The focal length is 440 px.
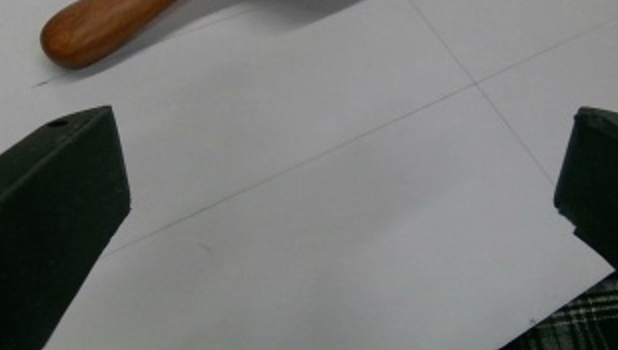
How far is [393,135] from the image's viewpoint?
20.9 centimetres

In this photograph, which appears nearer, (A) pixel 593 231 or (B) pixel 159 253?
(A) pixel 593 231

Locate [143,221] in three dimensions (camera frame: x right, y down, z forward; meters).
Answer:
(-0.070, 0.019, 0.185)

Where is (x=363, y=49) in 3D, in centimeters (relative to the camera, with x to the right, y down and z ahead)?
(2.9, -6.7, 22.8)

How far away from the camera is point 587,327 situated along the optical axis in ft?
0.59

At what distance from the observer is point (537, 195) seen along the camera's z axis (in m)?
0.20

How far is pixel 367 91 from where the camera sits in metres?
0.22

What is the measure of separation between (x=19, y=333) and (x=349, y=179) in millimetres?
150

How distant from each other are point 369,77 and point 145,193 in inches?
4.79

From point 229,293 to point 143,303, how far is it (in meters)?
0.03

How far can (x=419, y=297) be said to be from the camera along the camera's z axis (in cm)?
18.1

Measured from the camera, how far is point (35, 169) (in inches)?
2.55

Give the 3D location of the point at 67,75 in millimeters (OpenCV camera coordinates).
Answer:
(-117, -49, 209)

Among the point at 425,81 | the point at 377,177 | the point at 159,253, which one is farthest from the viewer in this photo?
the point at 425,81

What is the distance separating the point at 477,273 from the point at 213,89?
148 millimetres

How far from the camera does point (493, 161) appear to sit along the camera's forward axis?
208 millimetres

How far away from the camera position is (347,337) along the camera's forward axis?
173mm

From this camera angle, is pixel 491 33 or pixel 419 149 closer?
pixel 419 149

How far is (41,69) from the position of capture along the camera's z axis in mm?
210

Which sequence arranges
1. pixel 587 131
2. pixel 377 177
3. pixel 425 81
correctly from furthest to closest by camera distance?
pixel 425 81
pixel 377 177
pixel 587 131

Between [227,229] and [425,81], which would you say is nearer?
[227,229]

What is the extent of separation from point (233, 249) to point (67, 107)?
10.5cm

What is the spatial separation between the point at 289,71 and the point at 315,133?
0.123 ft
